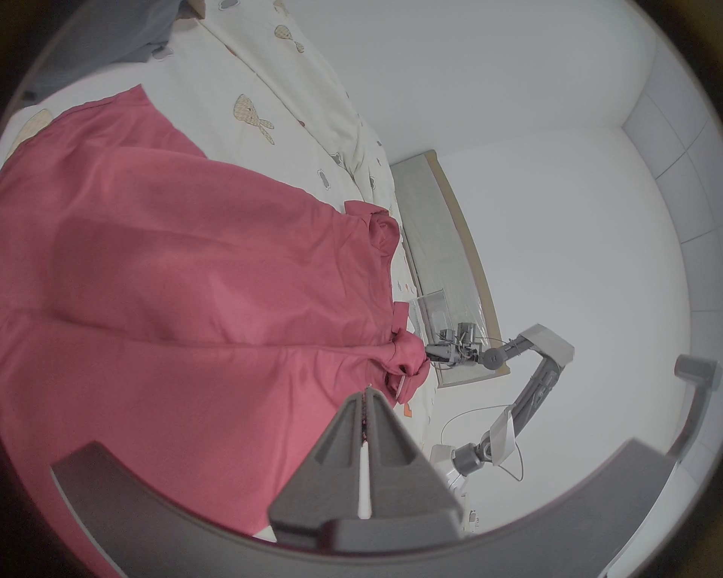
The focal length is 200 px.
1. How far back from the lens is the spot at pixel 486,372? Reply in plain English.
That's 90 cm.
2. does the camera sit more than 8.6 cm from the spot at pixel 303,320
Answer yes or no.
yes
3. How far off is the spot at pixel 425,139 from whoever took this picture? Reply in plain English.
Depth: 105 cm.
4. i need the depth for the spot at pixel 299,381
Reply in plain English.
Maybe 15 cm.
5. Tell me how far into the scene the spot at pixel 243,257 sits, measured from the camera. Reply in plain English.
14 cm, roughly.
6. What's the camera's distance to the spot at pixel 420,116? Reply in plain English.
About 85 cm.
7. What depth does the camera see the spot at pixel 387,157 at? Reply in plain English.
About 117 cm from the camera.
